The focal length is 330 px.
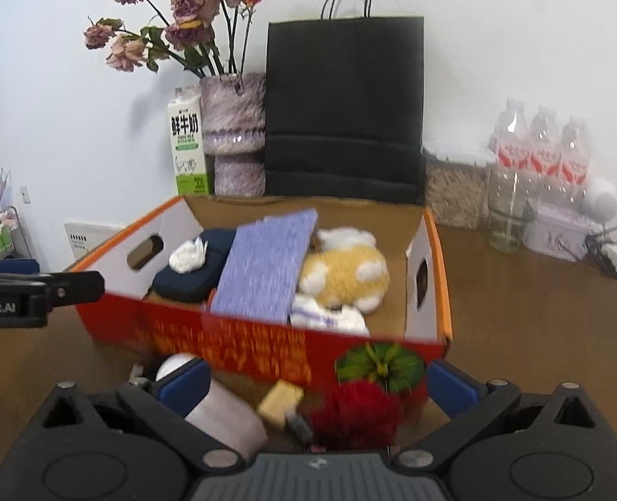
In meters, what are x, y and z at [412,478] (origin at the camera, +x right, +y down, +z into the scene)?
(0.018, 0.039, 0.045)

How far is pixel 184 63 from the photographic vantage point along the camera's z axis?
50.3 centimetres

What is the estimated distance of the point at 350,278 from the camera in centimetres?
28.8

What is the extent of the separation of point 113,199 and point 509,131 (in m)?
1.044

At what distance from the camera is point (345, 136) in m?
0.494

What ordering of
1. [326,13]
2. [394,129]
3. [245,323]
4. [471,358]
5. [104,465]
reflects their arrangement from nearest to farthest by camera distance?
[104,465], [245,323], [471,358], [394,129], [326,13]

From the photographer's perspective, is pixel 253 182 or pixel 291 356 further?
pixel 253 182

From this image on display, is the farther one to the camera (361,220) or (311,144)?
(311,144)

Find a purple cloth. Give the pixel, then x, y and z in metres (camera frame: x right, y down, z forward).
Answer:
(266, 266), at (-0.038, 0.014, 0.295)

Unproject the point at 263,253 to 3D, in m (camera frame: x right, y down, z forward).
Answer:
(-0.042, 0.003, 0.309)

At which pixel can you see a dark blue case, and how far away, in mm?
(190, 280), 328 mm

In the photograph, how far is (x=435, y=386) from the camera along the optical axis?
0.116 metres

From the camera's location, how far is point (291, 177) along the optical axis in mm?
552

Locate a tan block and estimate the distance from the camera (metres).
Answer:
(281,400), 0.214 metres

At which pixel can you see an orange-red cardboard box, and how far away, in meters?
[248, 340], 0.214 meters

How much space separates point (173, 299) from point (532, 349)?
36.6cm

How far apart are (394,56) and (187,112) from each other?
39.7 cm

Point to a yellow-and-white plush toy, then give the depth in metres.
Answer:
(346,271), 0.290 metres

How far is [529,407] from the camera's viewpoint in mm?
68

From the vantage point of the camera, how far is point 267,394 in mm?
230

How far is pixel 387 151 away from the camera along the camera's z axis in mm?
477

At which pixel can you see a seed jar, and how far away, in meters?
(455, 188), 0.470 meters

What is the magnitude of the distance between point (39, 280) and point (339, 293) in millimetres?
229
